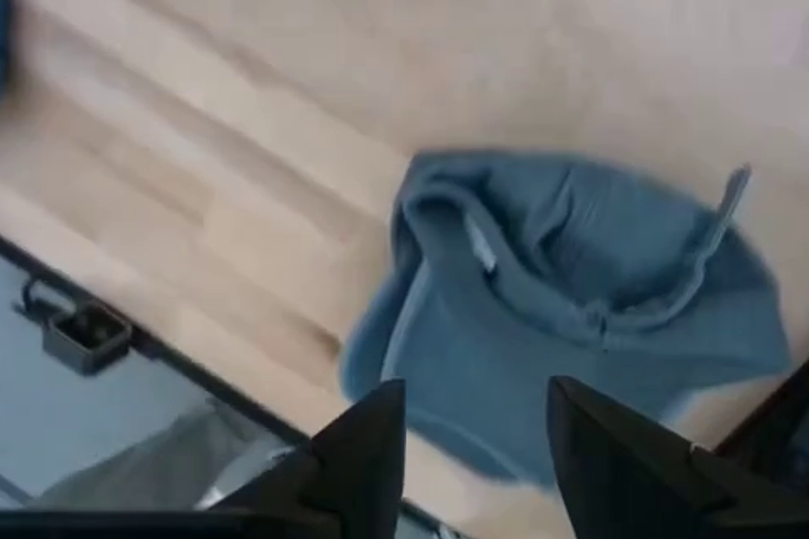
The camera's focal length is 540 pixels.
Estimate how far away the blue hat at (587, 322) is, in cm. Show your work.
True size ≈ 23.4 cm
Opposite edges: (371, 306), (784, 337)
Apparent size = √((784 - 371)² + (337 - 306)²) = 414 px
Depth = focal length · true size / apparent size = 540 · 23.4 / 414 = 30.5 cm
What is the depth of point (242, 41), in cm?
34.5
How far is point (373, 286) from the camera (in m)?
0.39
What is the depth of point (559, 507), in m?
0.43
